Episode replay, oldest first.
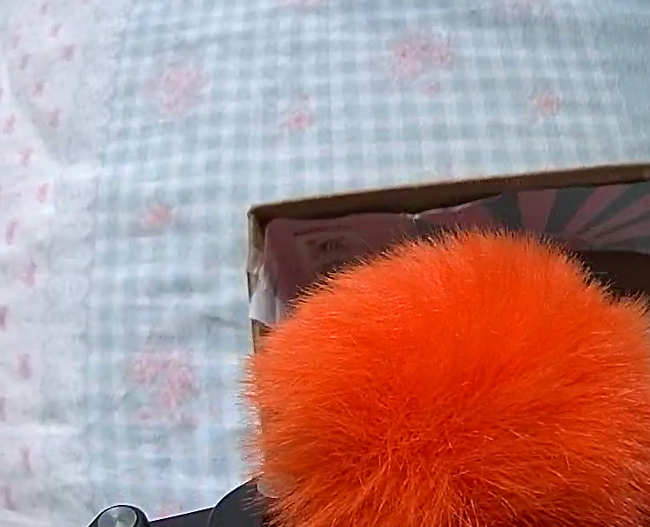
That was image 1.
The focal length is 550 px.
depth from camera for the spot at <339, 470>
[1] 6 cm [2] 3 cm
1

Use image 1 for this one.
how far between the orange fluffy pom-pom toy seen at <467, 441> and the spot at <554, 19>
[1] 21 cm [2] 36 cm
2

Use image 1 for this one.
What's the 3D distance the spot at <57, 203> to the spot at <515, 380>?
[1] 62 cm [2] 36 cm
2

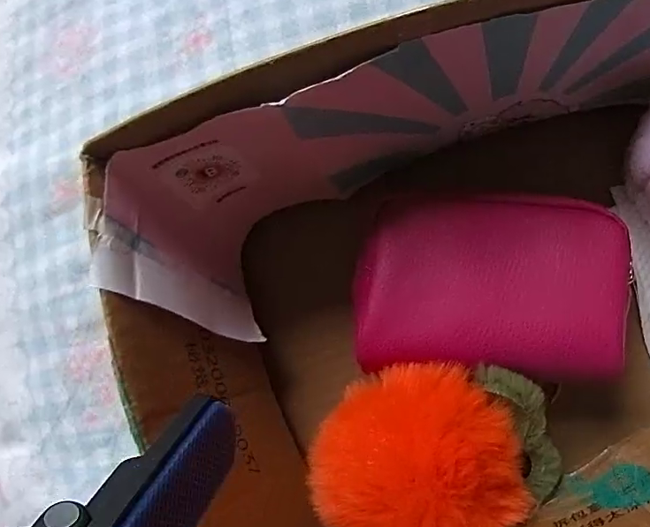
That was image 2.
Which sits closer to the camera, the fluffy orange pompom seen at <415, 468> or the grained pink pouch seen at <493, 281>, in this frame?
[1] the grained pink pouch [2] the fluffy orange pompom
2

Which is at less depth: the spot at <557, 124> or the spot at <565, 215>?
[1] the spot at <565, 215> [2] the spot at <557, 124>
1

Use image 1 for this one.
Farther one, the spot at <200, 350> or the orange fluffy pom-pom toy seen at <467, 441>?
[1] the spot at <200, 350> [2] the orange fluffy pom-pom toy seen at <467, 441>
1

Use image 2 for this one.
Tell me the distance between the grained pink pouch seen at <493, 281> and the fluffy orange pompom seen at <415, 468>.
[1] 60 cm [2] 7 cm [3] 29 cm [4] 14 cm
2

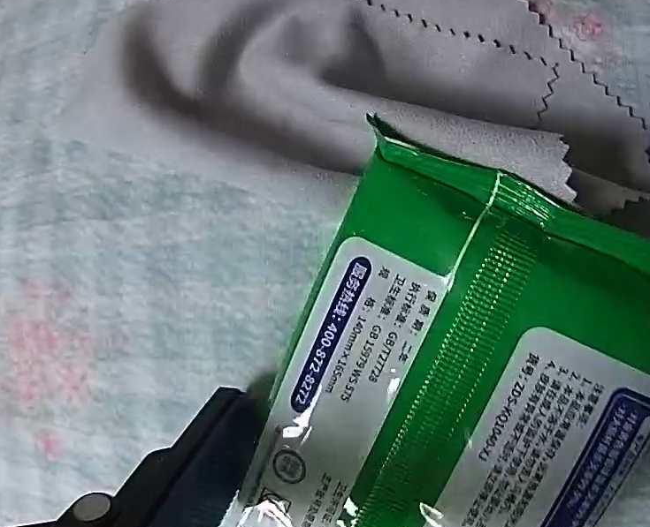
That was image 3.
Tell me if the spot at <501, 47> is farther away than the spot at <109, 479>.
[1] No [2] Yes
1

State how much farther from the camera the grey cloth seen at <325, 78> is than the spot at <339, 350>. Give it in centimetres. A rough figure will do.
3 cm

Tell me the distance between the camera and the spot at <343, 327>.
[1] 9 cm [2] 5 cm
1

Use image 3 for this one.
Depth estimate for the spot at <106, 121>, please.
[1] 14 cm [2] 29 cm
1

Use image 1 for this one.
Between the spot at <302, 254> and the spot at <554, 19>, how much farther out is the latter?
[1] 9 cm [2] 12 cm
1

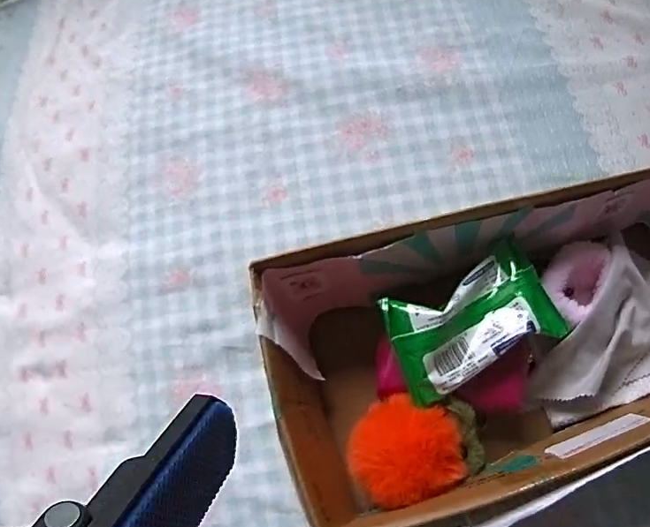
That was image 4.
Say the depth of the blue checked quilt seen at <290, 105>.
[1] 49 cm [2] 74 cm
1

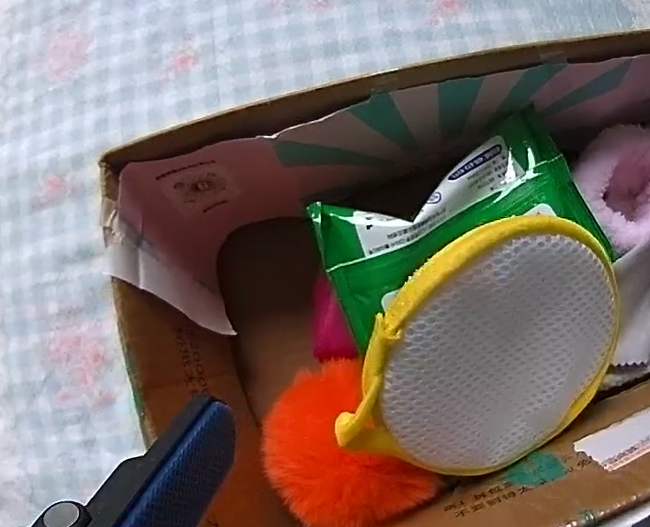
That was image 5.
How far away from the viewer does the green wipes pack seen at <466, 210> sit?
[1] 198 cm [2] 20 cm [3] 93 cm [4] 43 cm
2

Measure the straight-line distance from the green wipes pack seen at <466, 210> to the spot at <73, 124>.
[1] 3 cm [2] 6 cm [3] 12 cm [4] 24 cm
4

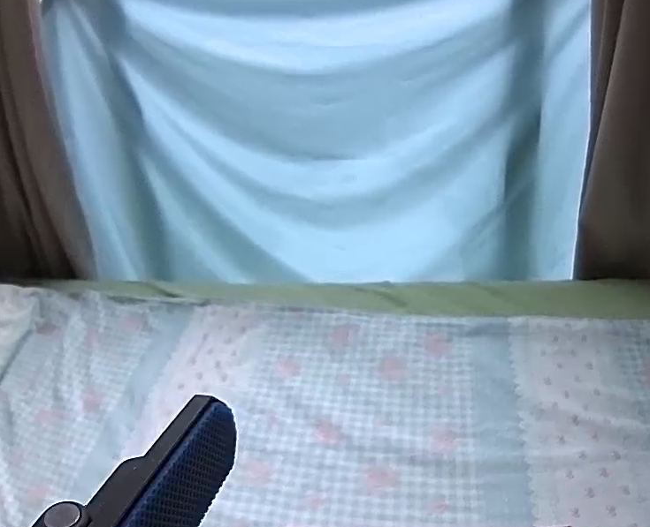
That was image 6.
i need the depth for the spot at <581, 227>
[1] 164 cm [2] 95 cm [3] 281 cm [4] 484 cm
2

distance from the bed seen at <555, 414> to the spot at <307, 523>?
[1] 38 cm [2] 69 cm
1

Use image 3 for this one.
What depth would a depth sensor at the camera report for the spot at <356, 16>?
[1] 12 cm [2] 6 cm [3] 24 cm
1

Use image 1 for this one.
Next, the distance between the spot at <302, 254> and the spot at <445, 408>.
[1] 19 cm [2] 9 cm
1

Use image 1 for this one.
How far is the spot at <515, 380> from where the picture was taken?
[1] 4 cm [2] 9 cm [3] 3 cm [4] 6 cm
4

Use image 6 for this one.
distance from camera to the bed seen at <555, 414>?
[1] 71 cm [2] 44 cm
1

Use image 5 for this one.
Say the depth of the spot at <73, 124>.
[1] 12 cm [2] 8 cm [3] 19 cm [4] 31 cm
4

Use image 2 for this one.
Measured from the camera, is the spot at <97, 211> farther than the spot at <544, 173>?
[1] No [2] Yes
1

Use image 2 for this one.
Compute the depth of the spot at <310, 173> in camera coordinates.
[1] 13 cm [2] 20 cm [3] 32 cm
2

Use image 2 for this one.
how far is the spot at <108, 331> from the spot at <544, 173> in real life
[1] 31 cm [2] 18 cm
2

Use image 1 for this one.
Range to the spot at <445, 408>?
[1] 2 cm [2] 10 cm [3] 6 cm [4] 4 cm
3

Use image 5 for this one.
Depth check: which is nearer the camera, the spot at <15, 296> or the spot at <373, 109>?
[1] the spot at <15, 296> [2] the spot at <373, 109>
2

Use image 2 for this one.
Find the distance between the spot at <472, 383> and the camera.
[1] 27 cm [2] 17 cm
2

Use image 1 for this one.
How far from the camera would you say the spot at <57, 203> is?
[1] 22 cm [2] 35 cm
2

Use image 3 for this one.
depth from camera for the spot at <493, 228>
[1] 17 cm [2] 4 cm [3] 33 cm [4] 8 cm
4

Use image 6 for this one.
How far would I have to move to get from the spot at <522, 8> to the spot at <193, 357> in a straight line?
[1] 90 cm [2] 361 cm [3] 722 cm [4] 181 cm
1

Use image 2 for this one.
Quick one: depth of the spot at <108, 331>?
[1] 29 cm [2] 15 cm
2

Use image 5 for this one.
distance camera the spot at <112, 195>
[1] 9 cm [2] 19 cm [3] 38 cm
2

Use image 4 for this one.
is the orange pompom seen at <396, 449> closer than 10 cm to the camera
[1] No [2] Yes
1

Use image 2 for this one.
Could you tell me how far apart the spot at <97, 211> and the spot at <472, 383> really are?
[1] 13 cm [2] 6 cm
1

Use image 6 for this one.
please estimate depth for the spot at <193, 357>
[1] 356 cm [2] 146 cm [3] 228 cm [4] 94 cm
4

